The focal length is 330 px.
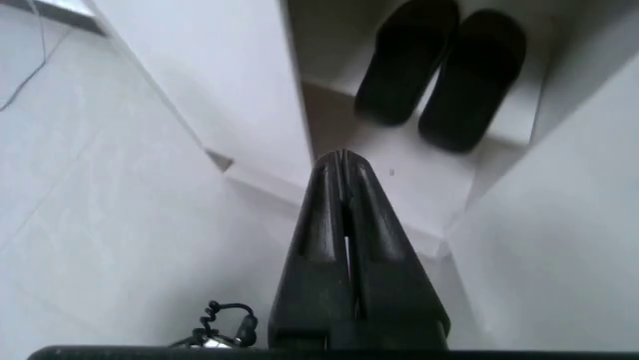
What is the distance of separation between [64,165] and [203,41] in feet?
2.673

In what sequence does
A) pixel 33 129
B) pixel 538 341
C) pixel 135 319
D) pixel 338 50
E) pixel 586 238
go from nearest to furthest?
pixel 586 238 < pixel 538 341 < pixel 338 50 < pixel 135 319 < pixel 33 129

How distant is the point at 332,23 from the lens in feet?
1.667

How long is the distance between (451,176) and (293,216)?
37.7 cm

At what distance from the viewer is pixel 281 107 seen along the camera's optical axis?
445 mm

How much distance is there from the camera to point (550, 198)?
0.311 m

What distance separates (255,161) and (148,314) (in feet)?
1.474

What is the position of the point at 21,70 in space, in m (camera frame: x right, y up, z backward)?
(-0.987, 0.358, -1.095)

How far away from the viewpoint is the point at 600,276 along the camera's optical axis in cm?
26.9

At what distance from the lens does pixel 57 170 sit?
931 mm

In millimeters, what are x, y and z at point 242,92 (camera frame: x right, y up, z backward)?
(-105, 118, -452)

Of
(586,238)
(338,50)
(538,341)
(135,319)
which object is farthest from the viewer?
(135,319)

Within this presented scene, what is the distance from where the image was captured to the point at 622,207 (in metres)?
0.241

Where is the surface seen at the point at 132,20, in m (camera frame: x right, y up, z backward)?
(-0.231, 0.195, -0.407)

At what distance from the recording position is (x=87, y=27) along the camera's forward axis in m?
1.112

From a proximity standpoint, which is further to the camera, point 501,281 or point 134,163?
point 134,163

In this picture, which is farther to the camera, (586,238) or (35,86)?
(35,86)

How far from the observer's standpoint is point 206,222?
829 mm

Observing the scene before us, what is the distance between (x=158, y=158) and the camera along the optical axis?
91.3cm

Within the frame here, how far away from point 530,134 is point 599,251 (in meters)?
0.182

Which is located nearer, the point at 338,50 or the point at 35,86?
the point at 338,50

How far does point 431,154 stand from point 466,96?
9.76 inches

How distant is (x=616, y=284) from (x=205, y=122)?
0.577 metres
